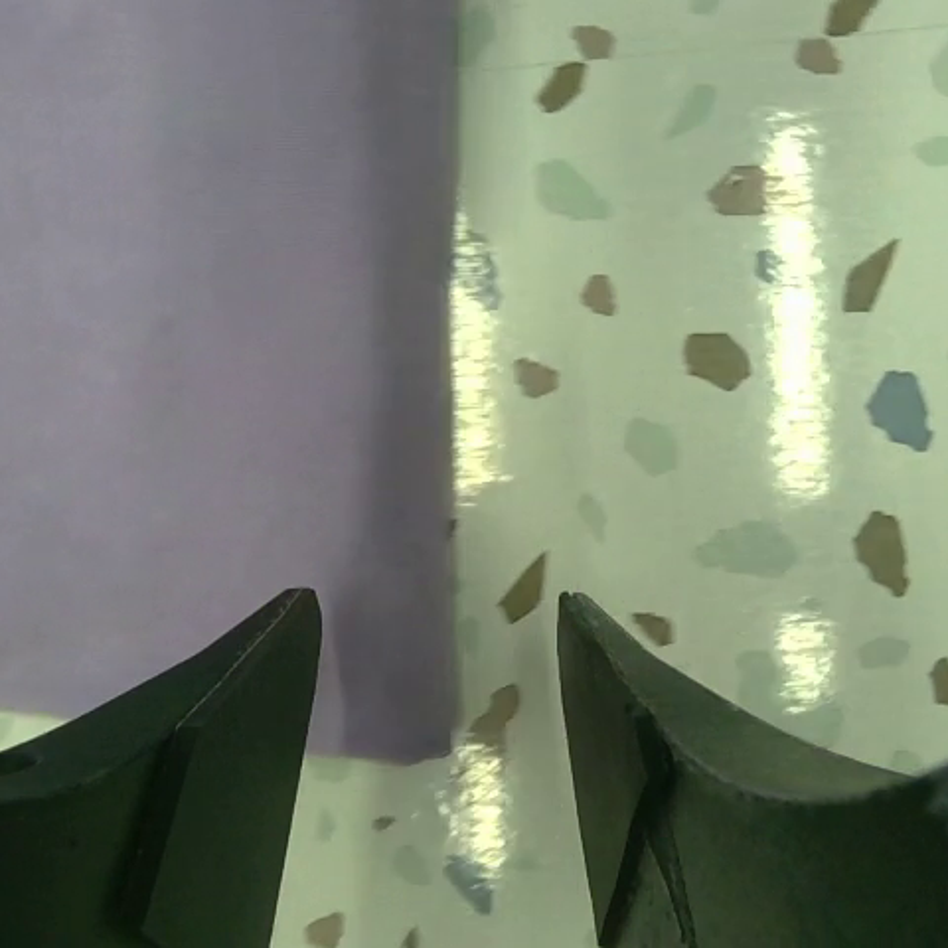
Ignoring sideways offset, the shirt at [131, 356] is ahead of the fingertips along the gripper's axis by 3in.
